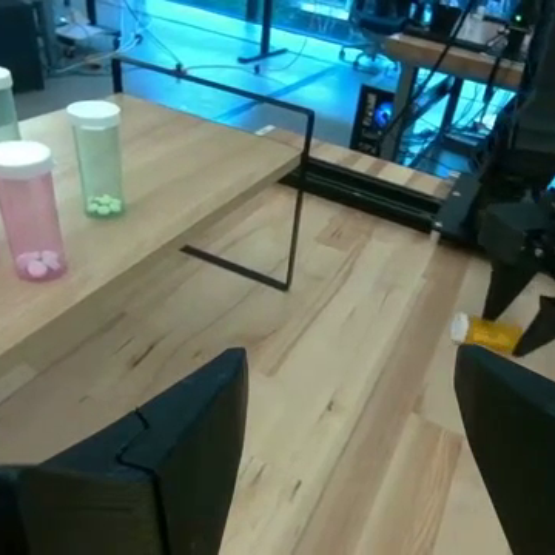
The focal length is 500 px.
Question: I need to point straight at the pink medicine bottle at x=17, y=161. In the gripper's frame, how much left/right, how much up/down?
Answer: left 132 millimetres / up 32 millimetres

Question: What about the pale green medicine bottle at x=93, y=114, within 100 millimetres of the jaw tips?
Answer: nope

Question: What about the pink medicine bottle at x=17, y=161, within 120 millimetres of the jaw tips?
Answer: nope

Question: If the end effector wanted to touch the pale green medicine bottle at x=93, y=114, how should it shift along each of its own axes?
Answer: left 125 millimetres / up 49 millimetres / forward 184 millimetres

